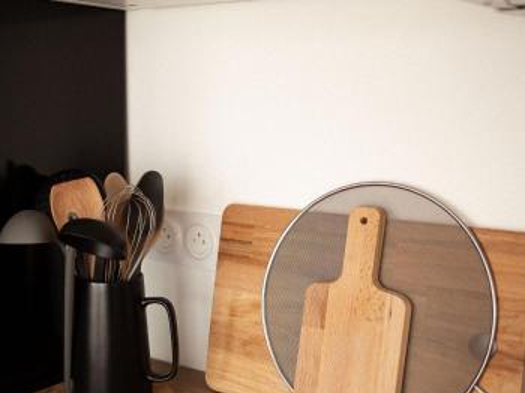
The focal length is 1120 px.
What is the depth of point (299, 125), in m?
1.52
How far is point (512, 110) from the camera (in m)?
1.37
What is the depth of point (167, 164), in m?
1.67
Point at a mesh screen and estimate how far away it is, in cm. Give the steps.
Position in the image: (407, 272)
Edge pixels: (296, 224), (485, 356)
Size in pixels = √((485 − 296)² + (356 − 224)²) = 231 px
Actual size ≈ 29.2 cm
Distance from the camera = focal length × actual size / size in pixels = 1120 × 29.2 / 231 = 141.6 cm
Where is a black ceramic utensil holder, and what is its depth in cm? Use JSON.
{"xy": [116, 344], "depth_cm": 146.7}
